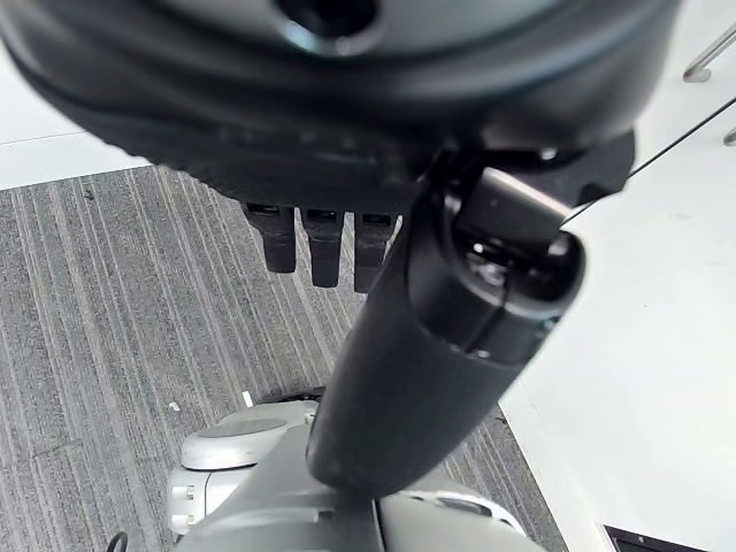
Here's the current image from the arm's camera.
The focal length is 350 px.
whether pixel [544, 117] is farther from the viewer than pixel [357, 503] No
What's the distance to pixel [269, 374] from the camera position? Roughly 60.1 centimeters
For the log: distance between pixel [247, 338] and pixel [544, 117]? Roughly 62.9 centimeters
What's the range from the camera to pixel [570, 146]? Roughly 5.1 centimeters
